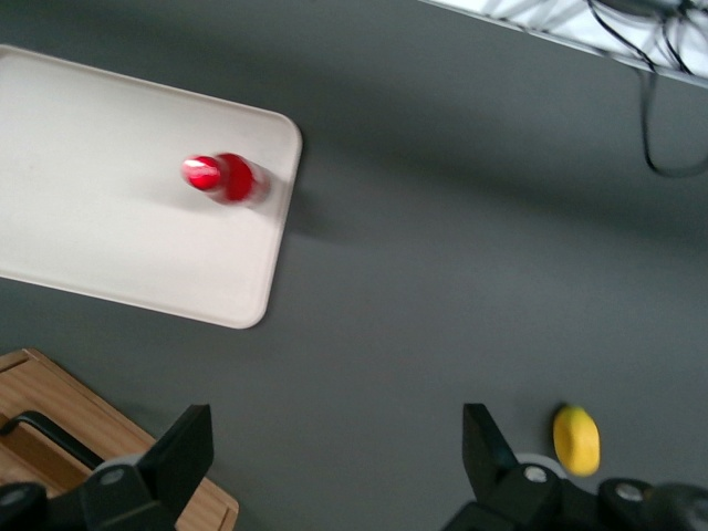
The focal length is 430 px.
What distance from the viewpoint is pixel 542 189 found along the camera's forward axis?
0.539 meters

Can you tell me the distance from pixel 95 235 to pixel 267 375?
0.897 feet

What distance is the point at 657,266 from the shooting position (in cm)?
55.8

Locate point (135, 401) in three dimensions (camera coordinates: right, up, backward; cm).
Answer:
(-28.8, -17.4, -54.5)

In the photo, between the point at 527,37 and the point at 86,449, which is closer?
the point at 86,449

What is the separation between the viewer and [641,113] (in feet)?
1.751

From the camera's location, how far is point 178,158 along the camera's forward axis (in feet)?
1.682

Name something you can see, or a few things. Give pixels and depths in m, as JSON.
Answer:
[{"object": "tray", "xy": [99, 210], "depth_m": 0.515}, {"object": "yellow lemon", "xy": [576, 440], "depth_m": 0.528}, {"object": "bottle", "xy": [224, 179], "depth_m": 0.360}]

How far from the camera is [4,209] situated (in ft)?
1.669

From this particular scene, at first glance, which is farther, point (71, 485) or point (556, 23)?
point (556, 23)

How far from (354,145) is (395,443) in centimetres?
39.1

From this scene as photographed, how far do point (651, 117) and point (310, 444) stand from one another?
1.996 feet

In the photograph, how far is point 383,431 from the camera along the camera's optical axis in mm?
566

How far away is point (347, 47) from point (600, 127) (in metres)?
0.330

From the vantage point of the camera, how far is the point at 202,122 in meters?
0.509

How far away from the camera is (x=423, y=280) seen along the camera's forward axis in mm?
545

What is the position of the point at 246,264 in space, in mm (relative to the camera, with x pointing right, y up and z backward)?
(-141, 1, -531)

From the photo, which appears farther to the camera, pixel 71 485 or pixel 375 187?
pixel 375 187
